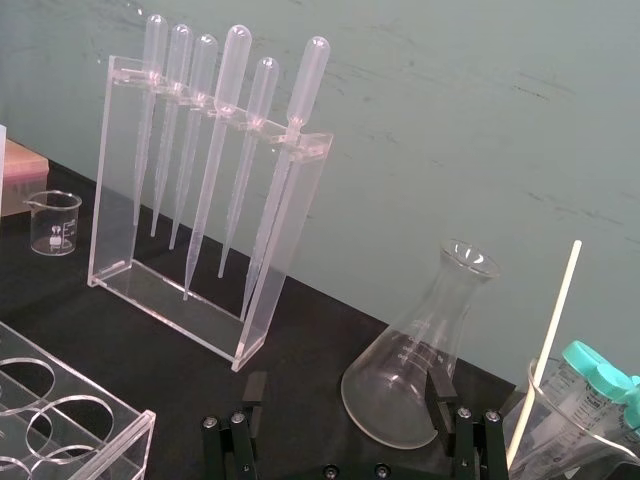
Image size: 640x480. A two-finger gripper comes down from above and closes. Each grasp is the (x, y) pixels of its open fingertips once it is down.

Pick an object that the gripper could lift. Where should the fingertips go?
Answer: [[18, 238], [86, 220]]

